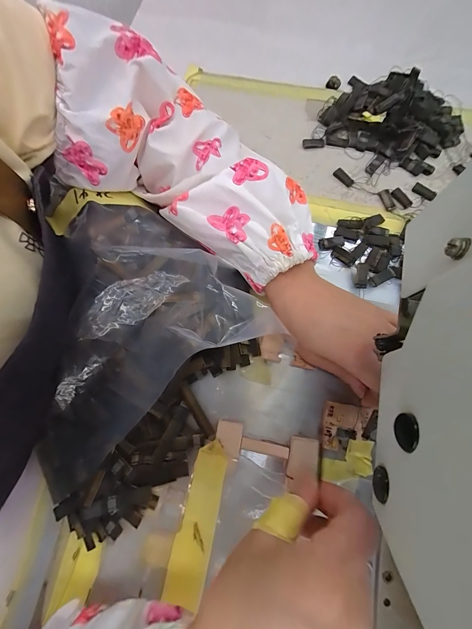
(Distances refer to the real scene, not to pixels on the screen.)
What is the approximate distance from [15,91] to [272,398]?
0.867 feet

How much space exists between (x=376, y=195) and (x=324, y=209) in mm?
61

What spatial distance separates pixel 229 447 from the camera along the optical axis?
0.208m

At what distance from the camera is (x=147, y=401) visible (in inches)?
7.92

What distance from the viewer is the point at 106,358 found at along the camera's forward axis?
8.31 inches

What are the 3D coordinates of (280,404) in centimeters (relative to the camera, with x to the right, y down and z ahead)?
(3.9, 7.8, 22.3)

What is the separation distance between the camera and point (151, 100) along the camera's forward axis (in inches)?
7.74

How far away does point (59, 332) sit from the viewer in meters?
0.209

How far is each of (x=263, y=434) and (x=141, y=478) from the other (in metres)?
0.100

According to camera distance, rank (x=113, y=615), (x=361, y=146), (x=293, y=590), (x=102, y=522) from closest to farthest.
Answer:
(x=293, y=590) → (x=113, y=615) → (x=102, y=522) → (x=361, y=146)

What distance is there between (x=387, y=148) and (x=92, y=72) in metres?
0.288

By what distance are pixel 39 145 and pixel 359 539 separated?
29.8 centimetres

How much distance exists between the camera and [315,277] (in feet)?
0.713

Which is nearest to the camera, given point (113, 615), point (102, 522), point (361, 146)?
point (113, 615)

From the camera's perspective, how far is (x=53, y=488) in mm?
195

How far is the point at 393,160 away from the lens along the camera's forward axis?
0.287 meters

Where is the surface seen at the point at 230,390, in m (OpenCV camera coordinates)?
(-0.004, 0.067, 0.225)

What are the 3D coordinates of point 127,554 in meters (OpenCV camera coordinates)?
(-0.082, 0.182, 0.196)

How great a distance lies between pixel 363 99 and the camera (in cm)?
29.8

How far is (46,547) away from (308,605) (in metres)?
0.204

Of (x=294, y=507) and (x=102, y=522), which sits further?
(x=102, y=522)

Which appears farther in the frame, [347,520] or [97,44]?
[97,44]

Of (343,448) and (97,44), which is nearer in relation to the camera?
(97,44)
